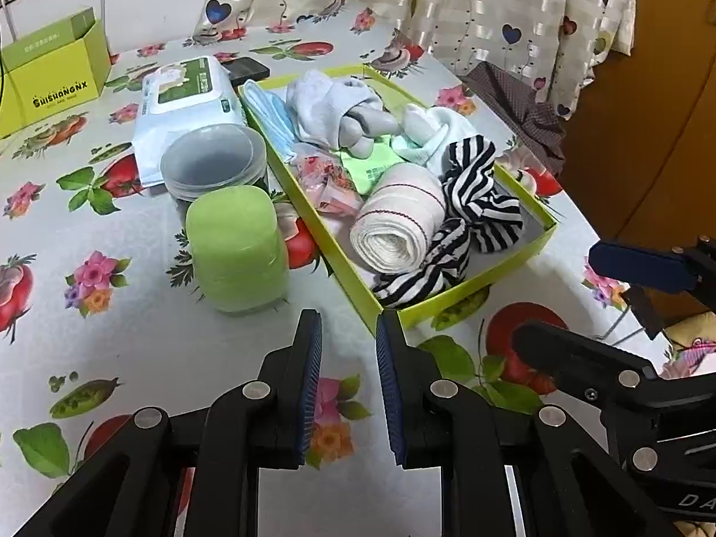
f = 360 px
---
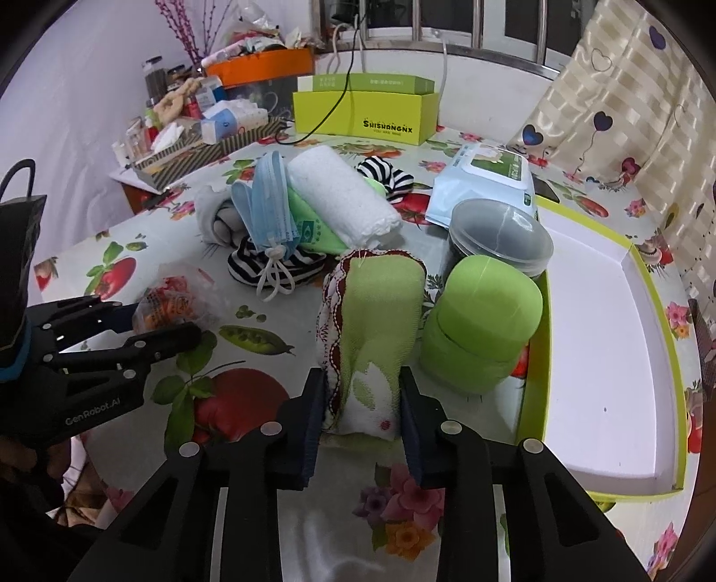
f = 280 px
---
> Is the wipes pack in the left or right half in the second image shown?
right
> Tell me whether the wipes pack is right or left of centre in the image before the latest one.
left
